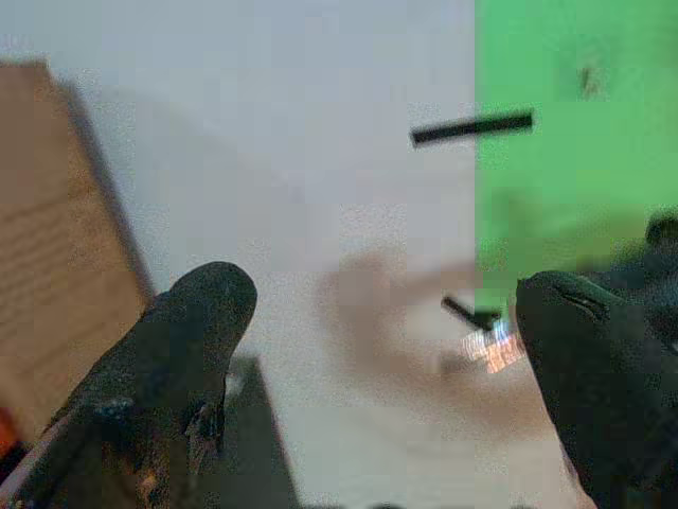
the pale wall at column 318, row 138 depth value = 46.5cm
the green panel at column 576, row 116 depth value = 41.8cm
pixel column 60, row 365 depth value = 45.1cm
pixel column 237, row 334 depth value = 9.3cm
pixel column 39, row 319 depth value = 43.0cm
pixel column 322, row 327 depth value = 58.5cm
